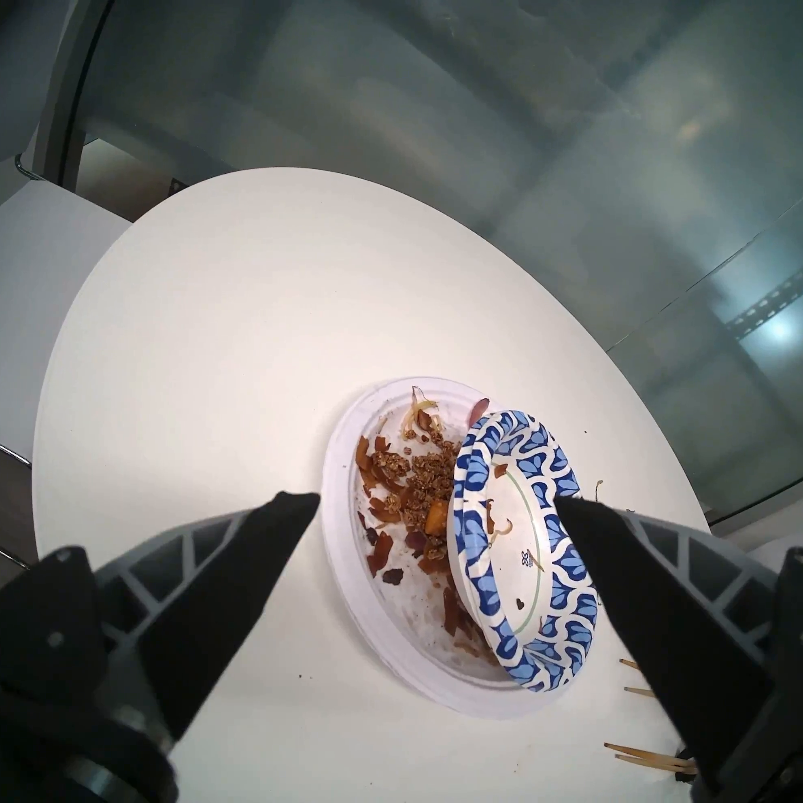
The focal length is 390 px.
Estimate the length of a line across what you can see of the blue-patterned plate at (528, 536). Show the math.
Actual size ≈ 16.5 cm
Edge pixels: (494, 413), (543, 691)
Size in the image = √((543 - 494)² + (691 - 413)²) = 282 px
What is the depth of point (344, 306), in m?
0.36
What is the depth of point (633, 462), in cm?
59.1
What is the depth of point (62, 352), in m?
0.18
